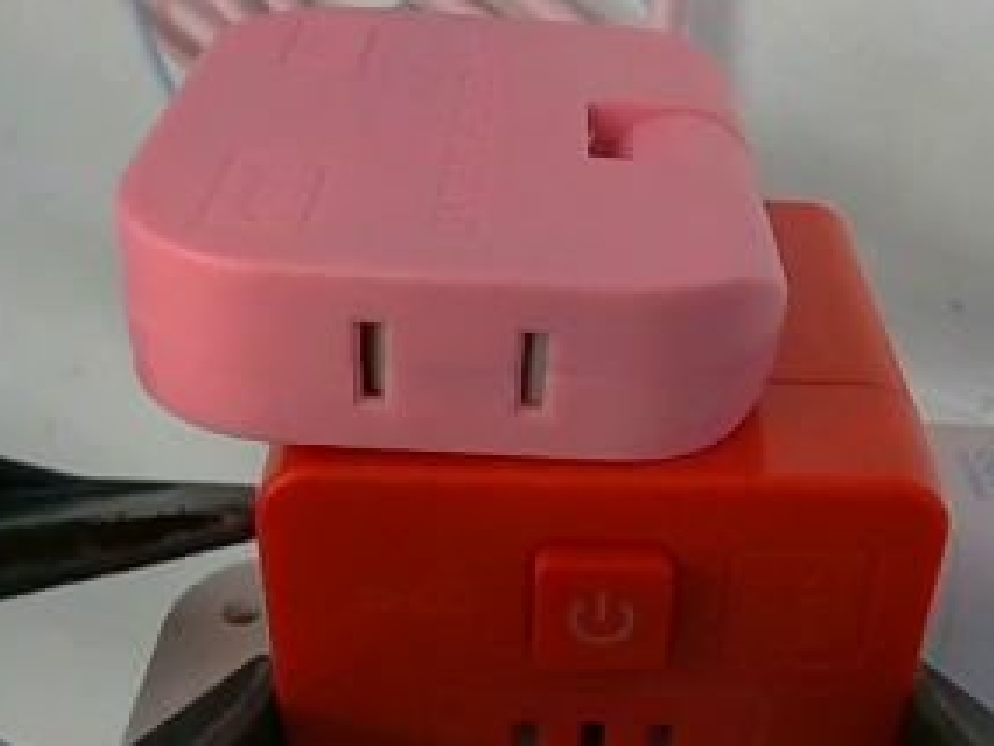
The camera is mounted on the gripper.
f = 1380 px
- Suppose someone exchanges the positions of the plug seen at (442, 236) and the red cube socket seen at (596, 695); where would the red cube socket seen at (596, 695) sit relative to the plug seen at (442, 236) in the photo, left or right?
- left
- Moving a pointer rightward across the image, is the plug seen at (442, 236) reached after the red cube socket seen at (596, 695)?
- no
